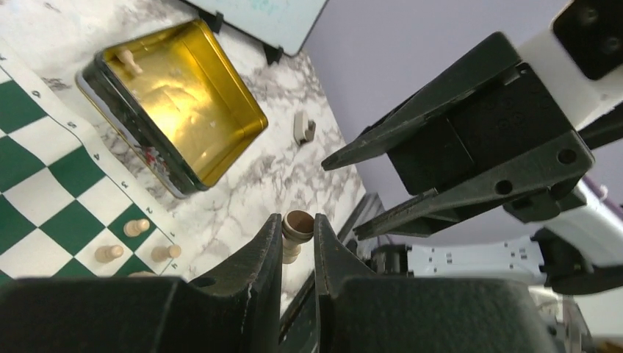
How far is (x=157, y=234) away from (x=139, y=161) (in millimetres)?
84

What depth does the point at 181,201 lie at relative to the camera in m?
0.383

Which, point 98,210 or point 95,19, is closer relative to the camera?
point 98,210

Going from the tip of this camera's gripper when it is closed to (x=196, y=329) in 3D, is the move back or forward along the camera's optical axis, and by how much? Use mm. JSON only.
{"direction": "back", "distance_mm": 107}

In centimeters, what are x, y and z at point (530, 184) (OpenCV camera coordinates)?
(11.1, 0.2, 16.2)

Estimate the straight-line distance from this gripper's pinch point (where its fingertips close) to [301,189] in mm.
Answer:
453

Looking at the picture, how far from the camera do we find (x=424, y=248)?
54.7 centimetres

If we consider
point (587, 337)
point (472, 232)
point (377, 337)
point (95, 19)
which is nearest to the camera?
point (377, 337)

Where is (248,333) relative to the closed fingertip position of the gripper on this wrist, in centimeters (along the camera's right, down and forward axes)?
(-0.5, 1.0, -9.0)

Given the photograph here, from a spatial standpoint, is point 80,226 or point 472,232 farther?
point 472,232

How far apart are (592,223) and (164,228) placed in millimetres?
468

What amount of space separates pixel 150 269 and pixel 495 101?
13.49 inches

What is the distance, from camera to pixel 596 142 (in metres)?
0.238

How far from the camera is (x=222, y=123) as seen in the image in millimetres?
469

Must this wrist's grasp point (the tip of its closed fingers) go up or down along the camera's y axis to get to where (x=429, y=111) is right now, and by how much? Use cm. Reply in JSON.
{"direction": "up", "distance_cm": 5.7}

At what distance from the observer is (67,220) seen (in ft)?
0.921

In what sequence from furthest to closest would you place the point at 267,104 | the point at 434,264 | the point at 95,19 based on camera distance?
the point at 267,104 > the point at 434,264 > the point at 95,19

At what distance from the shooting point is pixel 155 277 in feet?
0.113

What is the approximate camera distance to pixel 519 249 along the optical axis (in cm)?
48.1

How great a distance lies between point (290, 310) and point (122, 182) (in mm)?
305

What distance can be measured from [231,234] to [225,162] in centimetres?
9.9

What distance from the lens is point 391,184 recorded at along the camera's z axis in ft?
2.799

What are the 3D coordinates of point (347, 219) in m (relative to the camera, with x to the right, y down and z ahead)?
(0.074, 0.088, 0.720)

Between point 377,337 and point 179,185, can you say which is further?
point 179,185

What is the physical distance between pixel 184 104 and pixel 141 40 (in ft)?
0.302

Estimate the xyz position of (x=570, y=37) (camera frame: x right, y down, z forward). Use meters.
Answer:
(0.135, -0.076, 0.166)

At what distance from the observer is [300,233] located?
5.59 inches
